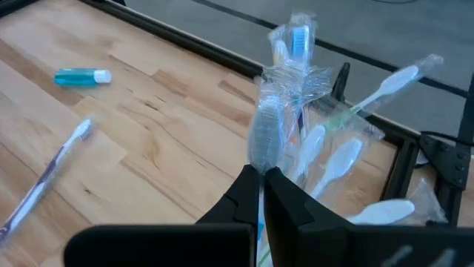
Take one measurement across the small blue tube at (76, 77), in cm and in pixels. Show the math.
Physical size ~ 9.5 cm
Endpoints: (55, 77), (111, 77)
Apparent size = 111 - 55 = 56 px
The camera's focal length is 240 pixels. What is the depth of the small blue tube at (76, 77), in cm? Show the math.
Distance from the camera = focal length * physical size / apparent size = 240 * 9.5 / 56 = 40.7 cm
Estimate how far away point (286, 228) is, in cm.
6.6
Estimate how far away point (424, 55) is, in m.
1.78
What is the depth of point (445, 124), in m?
1.39
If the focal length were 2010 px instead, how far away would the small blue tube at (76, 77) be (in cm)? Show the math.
Distance from the camera = focal length * physical size / apparent size = 2010 * 9.5 / 56 = 341.0 cm
